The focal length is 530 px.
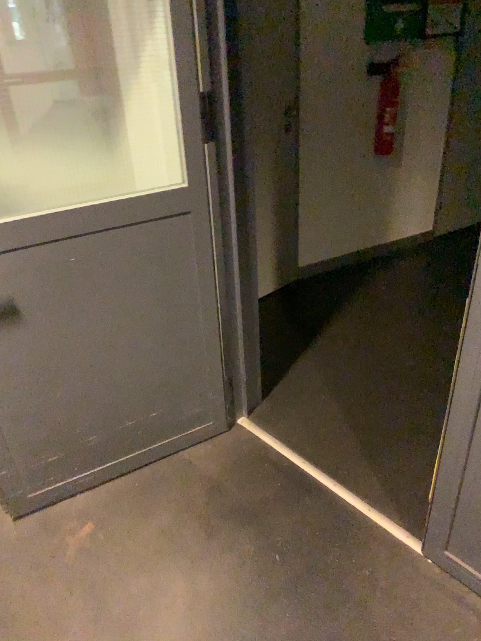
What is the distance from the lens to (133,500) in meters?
1.90

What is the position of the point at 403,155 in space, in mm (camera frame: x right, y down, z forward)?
(1032, -997, 3359)

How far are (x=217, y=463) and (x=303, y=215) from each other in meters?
1.67

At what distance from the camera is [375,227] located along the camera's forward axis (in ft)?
11.6

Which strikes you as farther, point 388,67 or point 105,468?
point 388,67

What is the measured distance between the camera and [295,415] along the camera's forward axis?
2244mm

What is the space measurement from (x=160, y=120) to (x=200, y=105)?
0.51ft

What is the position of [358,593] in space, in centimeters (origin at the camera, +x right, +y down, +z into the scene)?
(35, 82, 156)

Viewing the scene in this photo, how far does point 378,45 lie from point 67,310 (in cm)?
230

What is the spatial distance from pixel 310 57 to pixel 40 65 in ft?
5.94

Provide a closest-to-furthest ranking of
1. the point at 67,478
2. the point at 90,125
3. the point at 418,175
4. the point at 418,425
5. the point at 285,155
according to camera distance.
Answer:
the point at 90,125
the point at 67,478
the point at 418,425
the point at 285,155
the point at 418,175

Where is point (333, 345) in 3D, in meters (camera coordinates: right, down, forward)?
(0.47, 0.16, 2.69)

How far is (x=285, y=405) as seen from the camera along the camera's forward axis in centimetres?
231

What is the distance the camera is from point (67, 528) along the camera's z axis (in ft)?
5.97

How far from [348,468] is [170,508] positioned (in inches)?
26.0

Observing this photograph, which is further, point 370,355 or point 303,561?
point 370,355

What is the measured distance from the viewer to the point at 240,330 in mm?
2088

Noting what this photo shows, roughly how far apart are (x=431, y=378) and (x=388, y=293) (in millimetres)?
823

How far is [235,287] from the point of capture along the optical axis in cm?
198

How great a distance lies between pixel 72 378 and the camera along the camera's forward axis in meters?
1.73

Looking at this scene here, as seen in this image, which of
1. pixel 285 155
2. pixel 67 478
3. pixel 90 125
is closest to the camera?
pixel 90 125

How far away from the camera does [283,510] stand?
5.99 ft

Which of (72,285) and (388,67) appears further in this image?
(388,67)
